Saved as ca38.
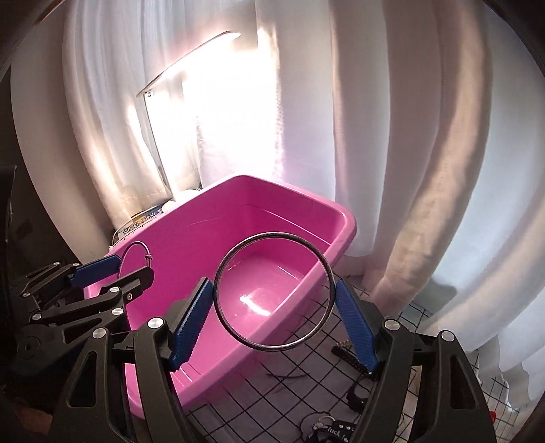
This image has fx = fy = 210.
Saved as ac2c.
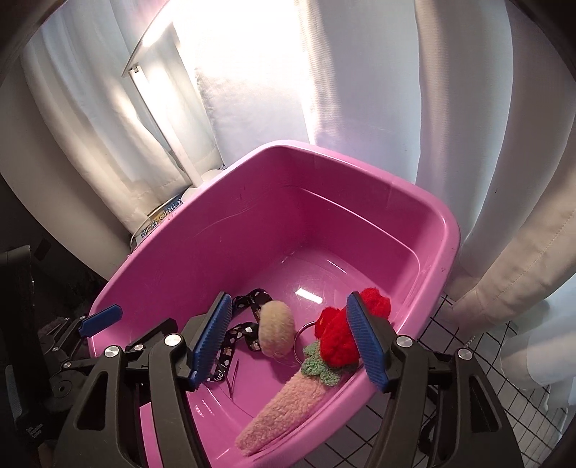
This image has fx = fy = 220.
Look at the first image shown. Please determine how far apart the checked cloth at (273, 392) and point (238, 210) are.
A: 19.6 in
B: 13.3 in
B
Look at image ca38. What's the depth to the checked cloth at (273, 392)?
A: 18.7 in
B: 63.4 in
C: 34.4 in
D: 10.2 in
D
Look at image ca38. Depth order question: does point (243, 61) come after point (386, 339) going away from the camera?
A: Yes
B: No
A
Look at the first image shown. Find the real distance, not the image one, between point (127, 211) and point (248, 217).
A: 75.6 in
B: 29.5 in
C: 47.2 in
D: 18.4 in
D
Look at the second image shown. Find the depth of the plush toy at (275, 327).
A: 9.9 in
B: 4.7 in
A
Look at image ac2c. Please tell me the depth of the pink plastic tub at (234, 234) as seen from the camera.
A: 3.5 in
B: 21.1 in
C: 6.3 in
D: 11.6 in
D
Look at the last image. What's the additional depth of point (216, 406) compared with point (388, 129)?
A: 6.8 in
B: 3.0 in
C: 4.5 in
B
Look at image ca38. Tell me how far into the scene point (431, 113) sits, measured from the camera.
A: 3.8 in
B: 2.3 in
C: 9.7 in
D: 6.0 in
D
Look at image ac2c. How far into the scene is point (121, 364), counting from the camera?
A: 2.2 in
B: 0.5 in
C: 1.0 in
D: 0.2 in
A
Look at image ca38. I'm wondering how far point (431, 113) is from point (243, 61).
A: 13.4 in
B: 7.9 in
A
